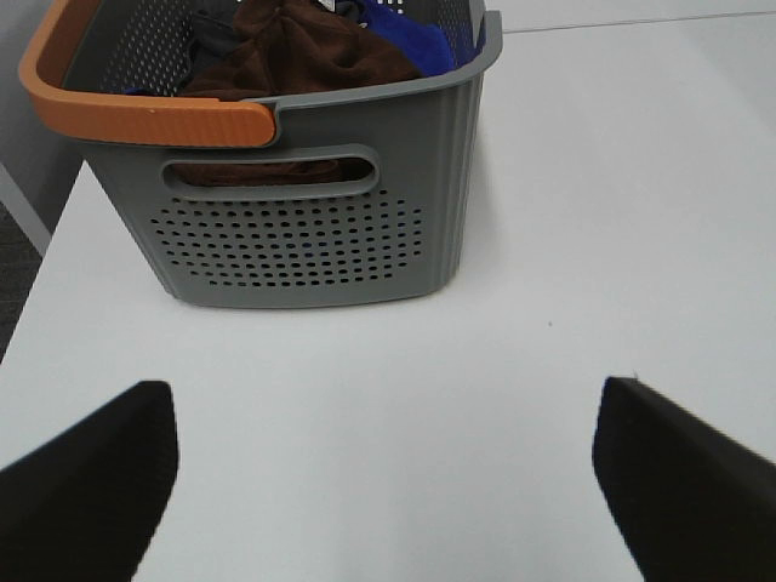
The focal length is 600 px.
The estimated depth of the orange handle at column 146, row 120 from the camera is 0.300 meters.
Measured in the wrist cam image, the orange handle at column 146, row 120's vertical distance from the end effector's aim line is 0.033 meters up.
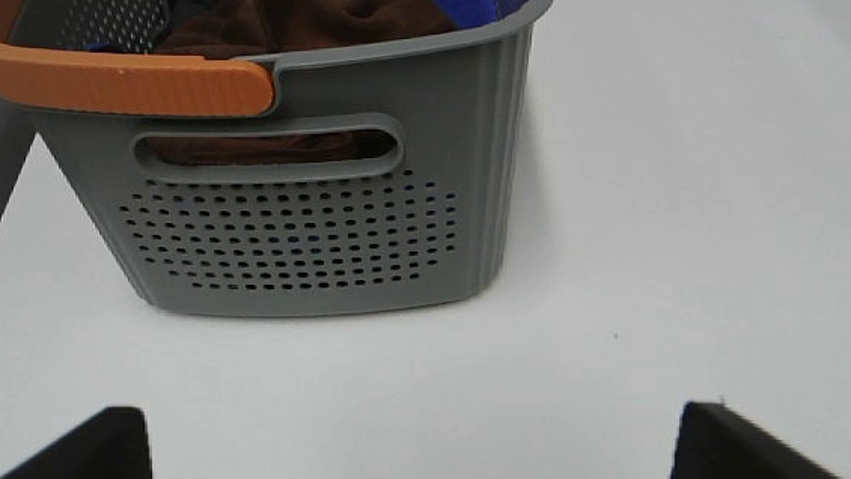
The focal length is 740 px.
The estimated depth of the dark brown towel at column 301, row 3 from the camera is 0.428 meters.
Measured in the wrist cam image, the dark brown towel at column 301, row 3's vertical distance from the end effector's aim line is 0.059 meters up.
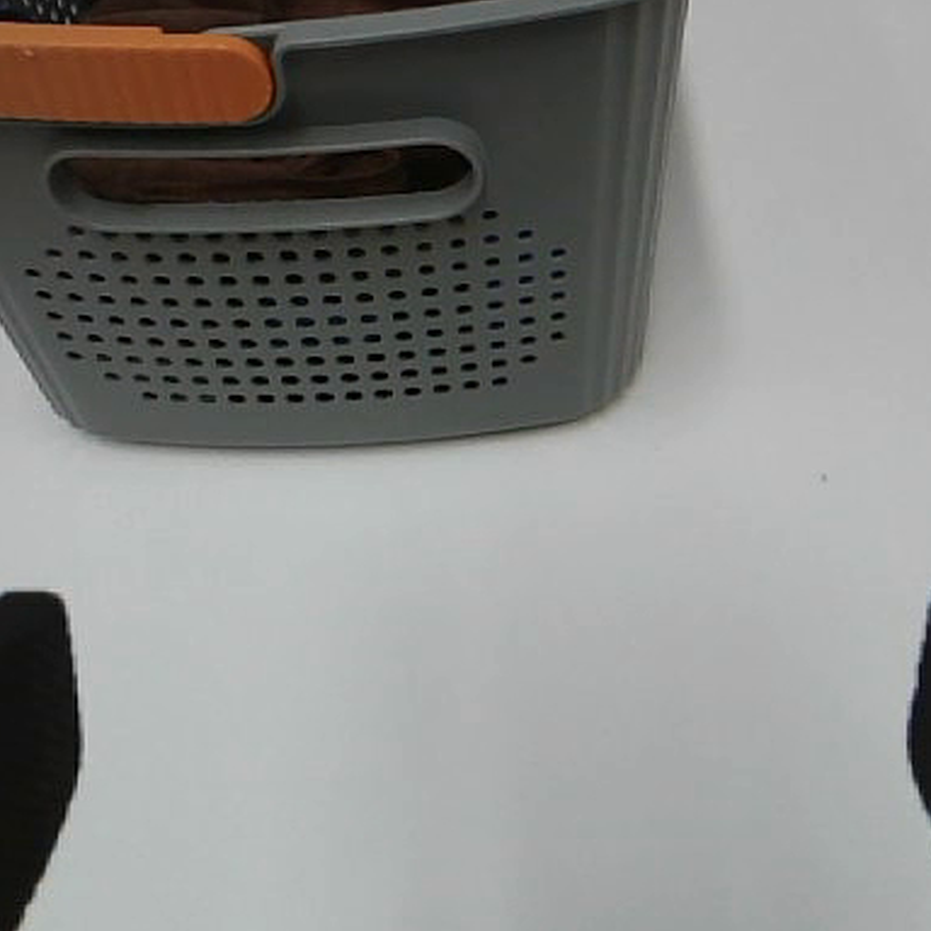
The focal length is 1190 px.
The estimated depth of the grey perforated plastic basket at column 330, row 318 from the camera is 0.383 meters.
